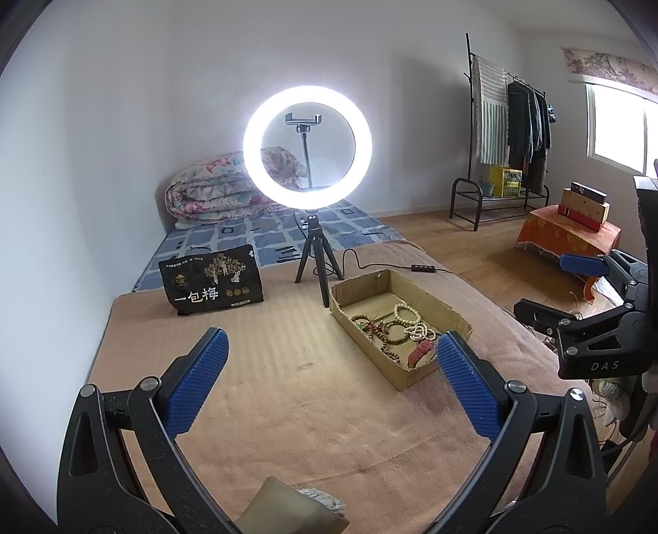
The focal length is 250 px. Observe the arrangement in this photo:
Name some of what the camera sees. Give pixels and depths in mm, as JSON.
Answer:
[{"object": "brown blanket", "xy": [288, 411], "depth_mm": 335}]

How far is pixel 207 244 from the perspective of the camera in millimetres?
950

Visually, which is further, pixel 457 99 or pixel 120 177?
pixel 457 99

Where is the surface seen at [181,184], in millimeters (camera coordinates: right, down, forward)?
(-705, -358, 1022)

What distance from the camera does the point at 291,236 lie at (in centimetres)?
99.0

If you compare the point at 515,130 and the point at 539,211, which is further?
the point at 515,130

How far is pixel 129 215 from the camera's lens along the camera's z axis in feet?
2.338

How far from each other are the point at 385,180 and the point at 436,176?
0.546m

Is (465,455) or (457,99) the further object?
(457,99)

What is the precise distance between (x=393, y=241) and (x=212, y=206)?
872 millimetres

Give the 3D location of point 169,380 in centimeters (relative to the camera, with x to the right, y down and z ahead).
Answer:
(-5.8, 4.4, 7.1)

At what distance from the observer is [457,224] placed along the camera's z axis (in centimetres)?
191.5

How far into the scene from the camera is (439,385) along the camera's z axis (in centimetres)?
35.8

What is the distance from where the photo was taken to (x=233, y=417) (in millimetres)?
318

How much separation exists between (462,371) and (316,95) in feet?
1.579

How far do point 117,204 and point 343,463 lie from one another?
93.9 cm

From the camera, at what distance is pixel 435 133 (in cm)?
190.2

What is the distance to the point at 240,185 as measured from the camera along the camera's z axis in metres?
1.167
